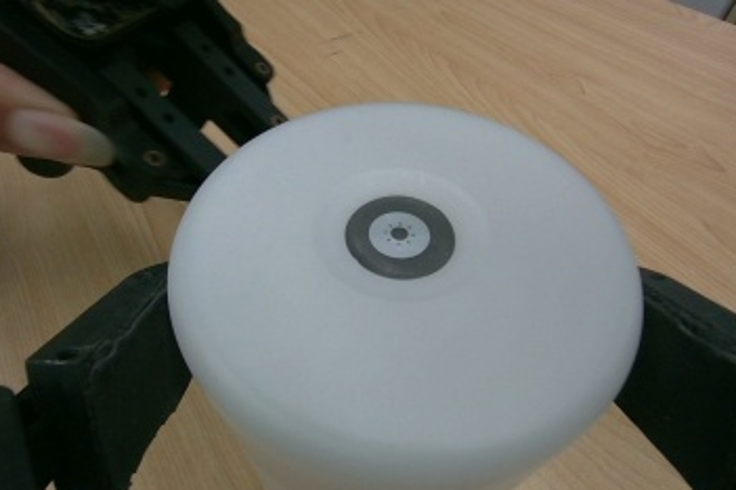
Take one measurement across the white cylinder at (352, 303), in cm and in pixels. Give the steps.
Actual span ≈ 7.0 cm
Edge pixels: (170, 303), (640, 303)
Apparent span = 640 − 170 = 470 px
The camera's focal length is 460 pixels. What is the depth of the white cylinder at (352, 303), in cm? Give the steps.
Depth = focal length × actual span ÷ apparent span = 460 × 7.0 ÷ 470 = 6.9 cm
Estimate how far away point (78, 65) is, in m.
0.12
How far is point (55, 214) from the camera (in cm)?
25.1
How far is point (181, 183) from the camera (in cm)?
13.7
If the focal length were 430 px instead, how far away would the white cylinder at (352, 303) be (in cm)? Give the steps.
Depth = focal length × actual span ÷ apparent span = 430 × 7.0 ÷ 470 = 6.4 cm
